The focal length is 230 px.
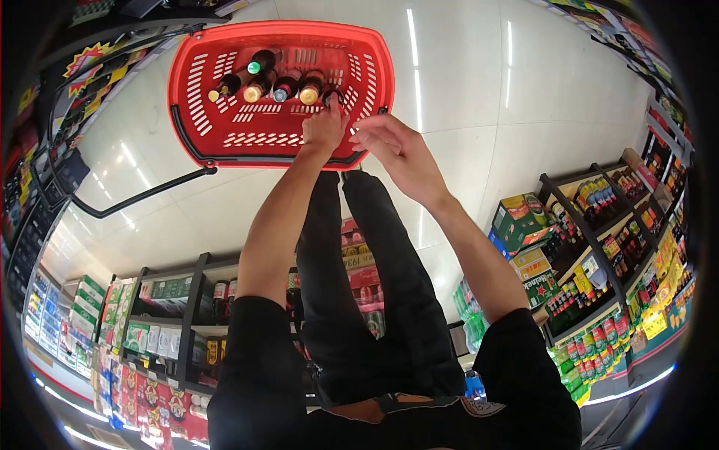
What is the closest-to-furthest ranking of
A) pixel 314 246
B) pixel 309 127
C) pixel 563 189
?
pixel 309 127 < pixel 314 246 < pixel 563 189

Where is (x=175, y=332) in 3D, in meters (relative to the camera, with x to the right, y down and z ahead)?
(-0.899, 0.583, 0.807)

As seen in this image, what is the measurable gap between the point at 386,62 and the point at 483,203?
1.058m

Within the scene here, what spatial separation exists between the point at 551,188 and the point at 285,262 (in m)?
1.456

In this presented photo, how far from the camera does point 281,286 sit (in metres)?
0.275

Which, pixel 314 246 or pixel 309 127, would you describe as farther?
pixel 314 246

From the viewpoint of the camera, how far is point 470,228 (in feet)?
0.880

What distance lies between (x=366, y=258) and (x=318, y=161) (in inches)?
24.73

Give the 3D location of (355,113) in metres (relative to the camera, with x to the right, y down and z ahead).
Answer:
(0.010, -0.271, 0.551)

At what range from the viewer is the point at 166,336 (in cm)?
77.7

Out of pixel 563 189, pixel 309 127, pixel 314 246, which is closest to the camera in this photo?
pixel 309 127

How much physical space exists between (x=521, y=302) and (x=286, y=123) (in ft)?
2.170

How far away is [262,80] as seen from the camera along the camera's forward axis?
0.451 meters

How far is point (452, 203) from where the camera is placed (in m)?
0.275

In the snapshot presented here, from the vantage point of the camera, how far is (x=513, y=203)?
1.094 meters

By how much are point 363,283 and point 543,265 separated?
1.089 meters

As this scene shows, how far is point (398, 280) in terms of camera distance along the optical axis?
1.738 ft

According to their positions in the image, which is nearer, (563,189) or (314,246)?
(314,246)

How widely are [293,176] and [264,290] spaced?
186mm

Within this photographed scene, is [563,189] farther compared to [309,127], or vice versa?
[563,189]

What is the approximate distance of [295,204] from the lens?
32.9cm

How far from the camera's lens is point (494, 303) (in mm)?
272

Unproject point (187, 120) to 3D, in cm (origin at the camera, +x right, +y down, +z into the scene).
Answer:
(-37.2, -22.3, 39.1)
